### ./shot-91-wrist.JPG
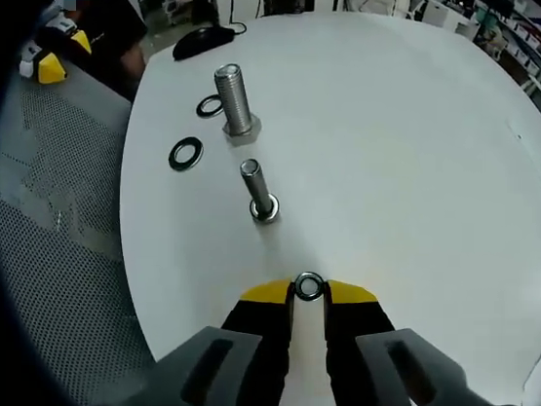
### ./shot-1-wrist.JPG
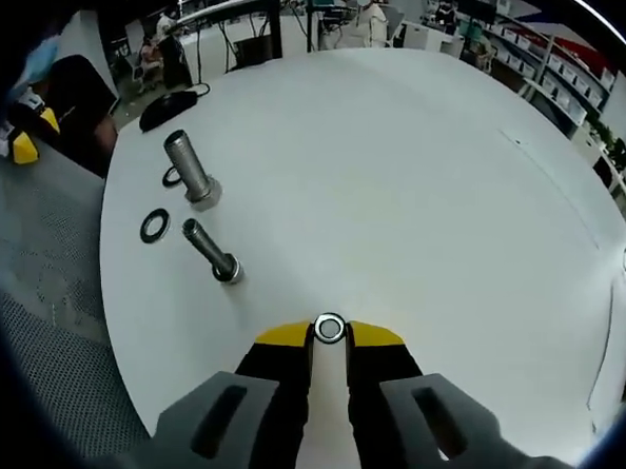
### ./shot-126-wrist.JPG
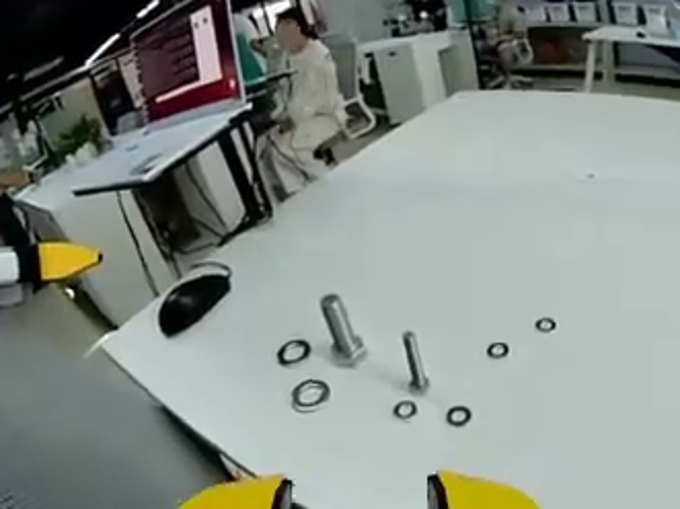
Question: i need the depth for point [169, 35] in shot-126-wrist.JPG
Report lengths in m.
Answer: Approx. 0.774 m

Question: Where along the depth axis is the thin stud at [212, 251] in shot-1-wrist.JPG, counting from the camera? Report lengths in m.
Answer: Approx. 0.108 m

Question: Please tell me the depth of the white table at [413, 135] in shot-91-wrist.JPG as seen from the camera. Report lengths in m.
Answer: Approx. 0.158 m

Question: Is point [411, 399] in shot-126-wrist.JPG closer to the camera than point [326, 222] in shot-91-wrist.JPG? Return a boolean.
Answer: False

